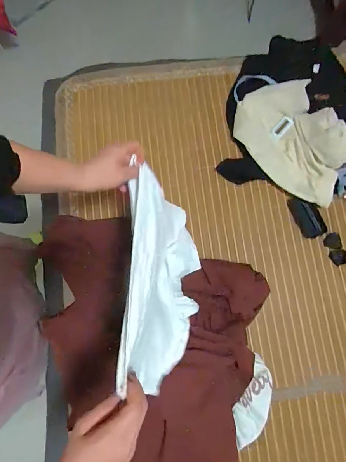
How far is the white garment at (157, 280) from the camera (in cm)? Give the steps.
Edges: (141, 164), (125, 394)
Real size ≈ 41.5 cm
Apparent size = √((141 - 125)² + (394 - 164)²) = 231 px
Focal length ≈ 280 px
Depth = focal length × real size / apparent size = 280 × 41.5 / 231 = 50.3 cm
